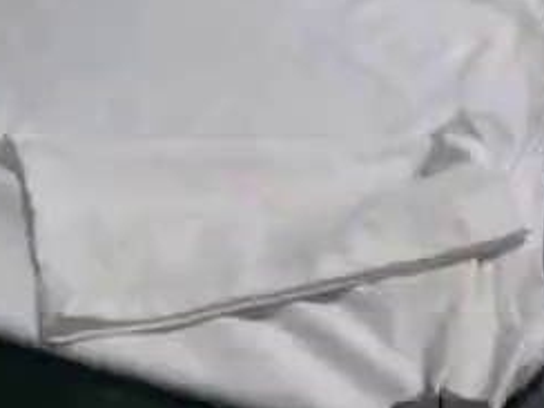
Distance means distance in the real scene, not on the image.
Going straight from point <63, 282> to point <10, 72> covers 182 millimetres.
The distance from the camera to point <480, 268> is 237 millimetres.
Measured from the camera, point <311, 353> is 226 millimetres away.
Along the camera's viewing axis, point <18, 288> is 269 millimetres out.
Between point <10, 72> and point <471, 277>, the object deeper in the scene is point <10, 72>.
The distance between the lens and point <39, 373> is 258 millimetres.
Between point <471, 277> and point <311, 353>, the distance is 58 millimetres.
